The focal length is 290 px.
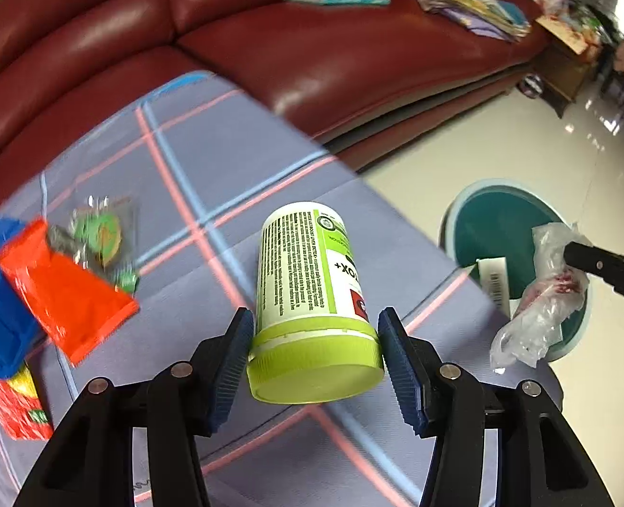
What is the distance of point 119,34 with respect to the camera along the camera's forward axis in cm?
49.8

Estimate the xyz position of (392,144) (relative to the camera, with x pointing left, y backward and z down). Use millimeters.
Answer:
(-215, -718, -290)

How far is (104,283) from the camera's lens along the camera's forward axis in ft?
0.543

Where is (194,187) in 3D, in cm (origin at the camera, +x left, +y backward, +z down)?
(10.4, -23.8, -5.7)

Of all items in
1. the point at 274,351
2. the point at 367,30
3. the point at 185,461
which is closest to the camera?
the point at 185,461

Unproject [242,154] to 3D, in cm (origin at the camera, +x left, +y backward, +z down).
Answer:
(6.5, -25.5, -9.1)

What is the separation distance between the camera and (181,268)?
0.668ft

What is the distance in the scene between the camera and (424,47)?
55.1 cm

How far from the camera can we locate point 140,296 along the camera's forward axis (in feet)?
0.633

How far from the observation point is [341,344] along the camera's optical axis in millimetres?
96

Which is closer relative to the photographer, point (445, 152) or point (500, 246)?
point (500, 246)

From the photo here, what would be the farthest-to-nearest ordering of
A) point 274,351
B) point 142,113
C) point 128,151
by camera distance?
1. point 142,113
2. point 128,151
3. point 274,351

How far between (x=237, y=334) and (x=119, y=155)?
28.9 centimetres

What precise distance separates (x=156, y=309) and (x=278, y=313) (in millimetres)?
131

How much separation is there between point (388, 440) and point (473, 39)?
1.011 m

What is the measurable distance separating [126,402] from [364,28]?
2.545ft

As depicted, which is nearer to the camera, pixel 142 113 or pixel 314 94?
pixel 142 113

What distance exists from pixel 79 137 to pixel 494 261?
679 millimetres

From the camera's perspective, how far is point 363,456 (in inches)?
5.78

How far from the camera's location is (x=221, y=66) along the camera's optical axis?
47.7cm

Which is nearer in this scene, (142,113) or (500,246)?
(142,113)

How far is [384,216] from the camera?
224mm

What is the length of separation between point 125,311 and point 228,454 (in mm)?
123
